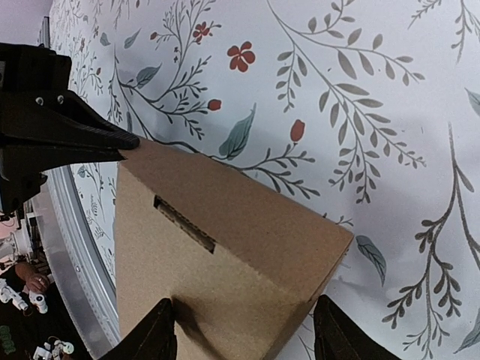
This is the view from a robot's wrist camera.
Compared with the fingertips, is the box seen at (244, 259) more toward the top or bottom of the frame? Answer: top
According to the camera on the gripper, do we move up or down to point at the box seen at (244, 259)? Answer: up
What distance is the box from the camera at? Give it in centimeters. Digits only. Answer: 6.8
